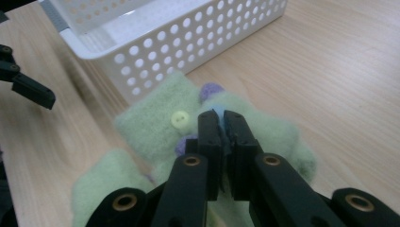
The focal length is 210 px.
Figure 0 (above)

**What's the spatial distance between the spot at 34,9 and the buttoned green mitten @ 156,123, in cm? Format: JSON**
{"estimate_cm": 43.0}

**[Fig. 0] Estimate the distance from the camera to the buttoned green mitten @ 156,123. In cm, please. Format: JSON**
{"estimate_cm": 14.0}

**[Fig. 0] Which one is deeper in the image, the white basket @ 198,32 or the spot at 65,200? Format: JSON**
{"estimate": "white basket @ 198,32"}

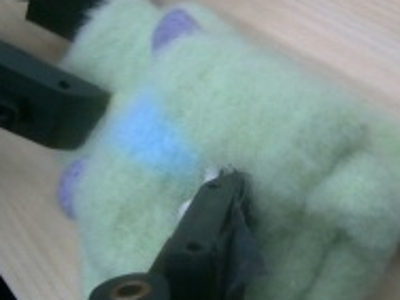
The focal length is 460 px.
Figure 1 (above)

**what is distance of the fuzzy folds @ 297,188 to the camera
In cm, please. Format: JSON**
{"estimate_cm": 8.3}

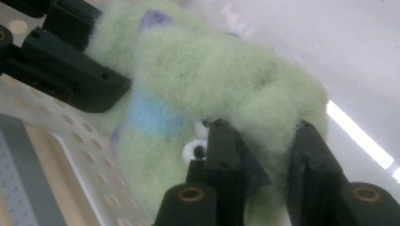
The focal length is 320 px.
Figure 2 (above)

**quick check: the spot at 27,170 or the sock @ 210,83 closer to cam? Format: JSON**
{"estimate": "sock @ 210,83"}

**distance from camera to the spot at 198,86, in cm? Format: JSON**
{"estimate_cm": 9.5}

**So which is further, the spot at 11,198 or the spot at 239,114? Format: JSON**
{"estimate": "spot at 11,198"}

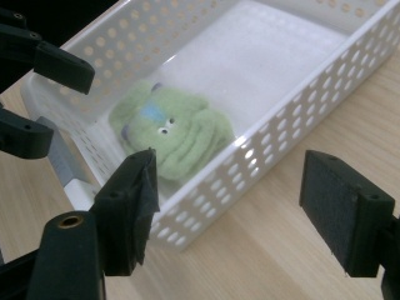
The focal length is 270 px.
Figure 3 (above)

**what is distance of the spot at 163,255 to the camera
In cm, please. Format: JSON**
{"estimate_cm": 22.1}

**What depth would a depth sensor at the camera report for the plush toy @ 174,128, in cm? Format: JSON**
{"estimate_cm": 22.1}

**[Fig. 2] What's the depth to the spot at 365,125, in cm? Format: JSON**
{"estimate_cm": 16.4}

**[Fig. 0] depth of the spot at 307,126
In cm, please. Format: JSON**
{"estimate_cm": 20.6}

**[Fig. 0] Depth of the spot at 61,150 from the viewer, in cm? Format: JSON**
{"estimate_cm": 21.6}

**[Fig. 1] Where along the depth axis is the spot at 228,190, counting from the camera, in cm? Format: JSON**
{"estimate_cm": 8.2}

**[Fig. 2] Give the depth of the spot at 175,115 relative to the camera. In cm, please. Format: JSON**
{"estimate_cm": 10.0}

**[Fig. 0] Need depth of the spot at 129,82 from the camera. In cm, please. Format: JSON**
{"estimate_cm": 20.9}

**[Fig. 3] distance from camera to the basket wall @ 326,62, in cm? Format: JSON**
{"estimate_cm": 15.8}

